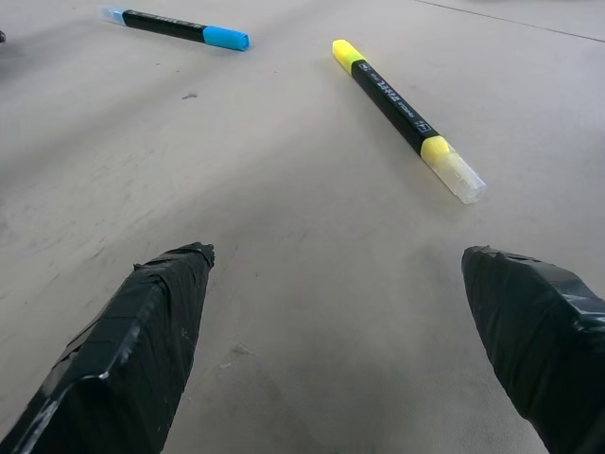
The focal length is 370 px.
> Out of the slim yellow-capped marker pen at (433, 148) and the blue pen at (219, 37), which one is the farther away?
The blue pen, I'd say.
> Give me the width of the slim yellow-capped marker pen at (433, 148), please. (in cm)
roughly 1.1 cm
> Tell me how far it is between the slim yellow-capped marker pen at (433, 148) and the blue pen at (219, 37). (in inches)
Estimated: 6.3 in.
